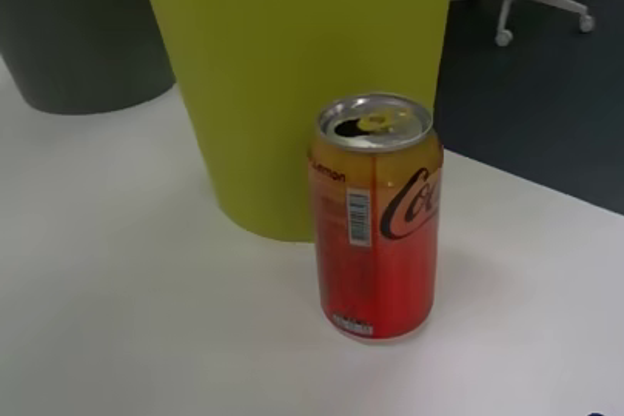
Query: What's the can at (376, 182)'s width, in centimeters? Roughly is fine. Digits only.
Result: 6
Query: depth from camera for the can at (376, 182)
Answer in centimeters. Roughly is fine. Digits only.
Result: 27
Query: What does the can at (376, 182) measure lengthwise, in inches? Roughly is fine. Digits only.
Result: 5
